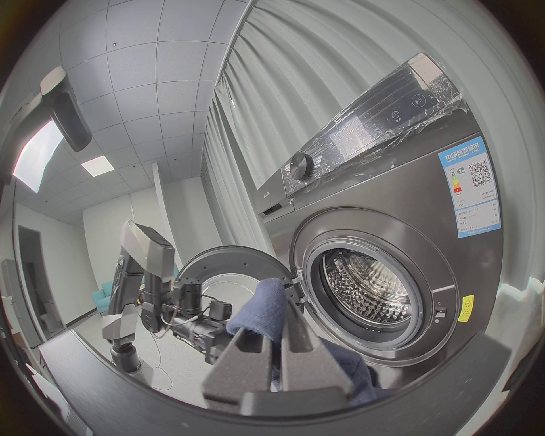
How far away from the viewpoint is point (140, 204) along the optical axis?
119.50 inches

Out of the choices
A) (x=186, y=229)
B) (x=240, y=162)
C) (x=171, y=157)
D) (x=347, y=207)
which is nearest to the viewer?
(x=347, y=207)

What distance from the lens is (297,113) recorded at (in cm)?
86.0

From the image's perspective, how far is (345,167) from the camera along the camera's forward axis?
218 mm

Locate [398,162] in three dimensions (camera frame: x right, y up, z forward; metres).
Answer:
(0.165, 0.073, 0.152)

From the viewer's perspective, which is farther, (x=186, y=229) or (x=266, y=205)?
(x=186, y=229)

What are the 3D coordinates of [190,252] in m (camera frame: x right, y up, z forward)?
(-2.106, -0.873, 3.414)

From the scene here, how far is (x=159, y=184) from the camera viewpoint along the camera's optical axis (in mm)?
2698

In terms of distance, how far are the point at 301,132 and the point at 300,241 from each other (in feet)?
2.64

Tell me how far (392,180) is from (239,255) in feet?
1.34

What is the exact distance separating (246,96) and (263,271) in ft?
5.14

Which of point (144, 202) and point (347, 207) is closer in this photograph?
point (347, 207)

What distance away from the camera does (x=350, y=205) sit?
0.24 metres

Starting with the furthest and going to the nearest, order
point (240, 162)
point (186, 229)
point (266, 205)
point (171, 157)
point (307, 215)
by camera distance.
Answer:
point (186, 229) > point (171, 157) > point (240, 162) > point (266, 205) > point (307, 215)

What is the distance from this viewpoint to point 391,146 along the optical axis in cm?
15.0

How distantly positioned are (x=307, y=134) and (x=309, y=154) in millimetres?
728

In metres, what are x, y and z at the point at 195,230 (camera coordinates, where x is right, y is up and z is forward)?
(-2.049, -0.342, 3.623)

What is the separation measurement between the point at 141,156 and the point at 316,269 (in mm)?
3690

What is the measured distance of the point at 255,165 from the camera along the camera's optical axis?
1.41m

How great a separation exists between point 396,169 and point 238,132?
5.521 feet

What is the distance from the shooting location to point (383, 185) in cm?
17.9

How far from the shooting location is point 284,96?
87.6 cm

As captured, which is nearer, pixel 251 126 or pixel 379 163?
pixel 379 163
